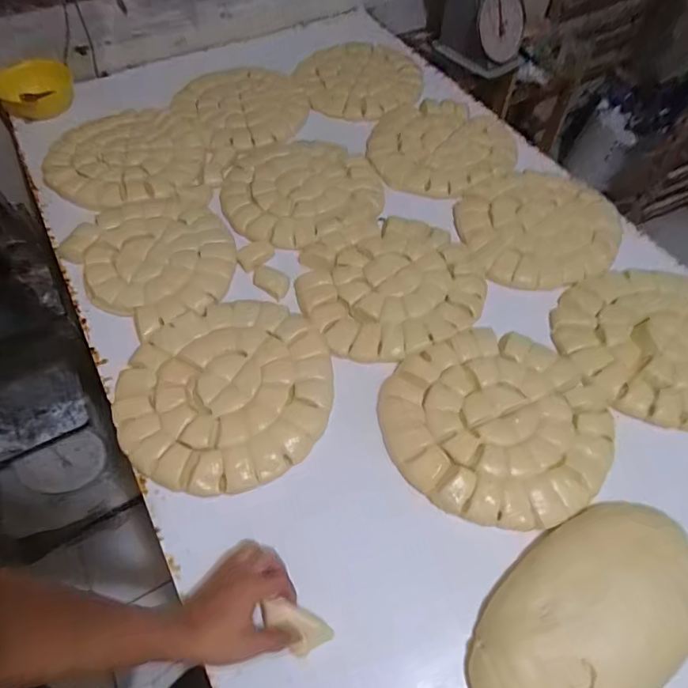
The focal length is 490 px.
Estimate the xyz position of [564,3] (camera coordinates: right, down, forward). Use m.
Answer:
(0.826, -1.277, 1.833)

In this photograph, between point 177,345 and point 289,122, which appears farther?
point 289,122

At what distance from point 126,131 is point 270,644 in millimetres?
974

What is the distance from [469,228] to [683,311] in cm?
38.7

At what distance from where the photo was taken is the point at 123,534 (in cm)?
139.6

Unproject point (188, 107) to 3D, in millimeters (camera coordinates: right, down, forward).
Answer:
(-329, -502, 1035)

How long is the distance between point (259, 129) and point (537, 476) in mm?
908

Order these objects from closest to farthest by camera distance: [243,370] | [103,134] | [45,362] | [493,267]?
[243,370]
[493,267]
[103,134]
[45,362]

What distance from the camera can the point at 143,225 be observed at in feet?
2.915

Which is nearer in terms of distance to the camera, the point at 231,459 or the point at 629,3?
the point at 231,459

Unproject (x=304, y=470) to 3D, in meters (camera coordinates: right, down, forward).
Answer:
(-0.063, 0.204, 0.787)

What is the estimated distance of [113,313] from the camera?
807 mm

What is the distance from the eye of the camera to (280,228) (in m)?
0.905

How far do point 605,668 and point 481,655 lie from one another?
0.420ft

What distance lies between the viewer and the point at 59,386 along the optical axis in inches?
49.06

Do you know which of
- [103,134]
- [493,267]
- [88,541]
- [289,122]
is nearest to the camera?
[493,267]

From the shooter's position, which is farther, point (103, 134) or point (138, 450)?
point (103, 134)

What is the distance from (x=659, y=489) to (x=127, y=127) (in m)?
1.183

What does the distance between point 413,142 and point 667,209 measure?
4.691 ft

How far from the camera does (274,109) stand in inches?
43.65

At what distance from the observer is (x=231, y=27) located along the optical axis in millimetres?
1268

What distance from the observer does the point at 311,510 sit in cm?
79.7

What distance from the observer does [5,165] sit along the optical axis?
1.179 meters
